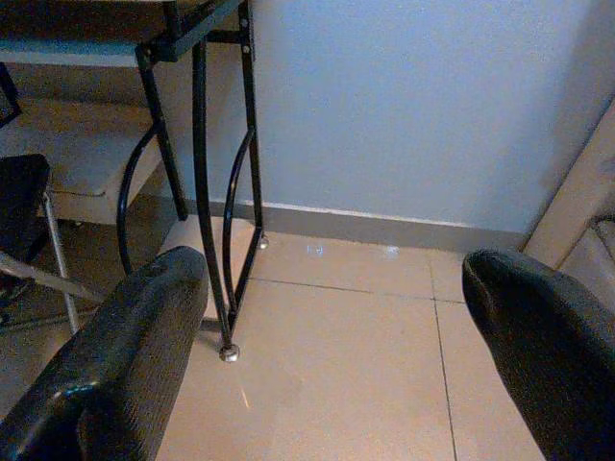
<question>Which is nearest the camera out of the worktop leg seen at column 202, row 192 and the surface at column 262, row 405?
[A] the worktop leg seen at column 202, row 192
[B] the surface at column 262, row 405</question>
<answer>[A]</answer>
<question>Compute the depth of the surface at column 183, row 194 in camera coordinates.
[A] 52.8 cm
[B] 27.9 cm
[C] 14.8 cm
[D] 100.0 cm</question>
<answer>[D]</answer>
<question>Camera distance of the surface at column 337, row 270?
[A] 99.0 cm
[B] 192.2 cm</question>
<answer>[A]</answer>
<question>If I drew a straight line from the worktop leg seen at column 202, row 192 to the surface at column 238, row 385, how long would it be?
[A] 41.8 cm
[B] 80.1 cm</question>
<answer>[A]</answer>
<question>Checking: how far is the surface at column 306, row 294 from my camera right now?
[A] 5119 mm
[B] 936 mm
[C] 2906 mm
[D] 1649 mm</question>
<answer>[B]</answer>
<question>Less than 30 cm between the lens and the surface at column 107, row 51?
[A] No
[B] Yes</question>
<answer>[A]</answer>
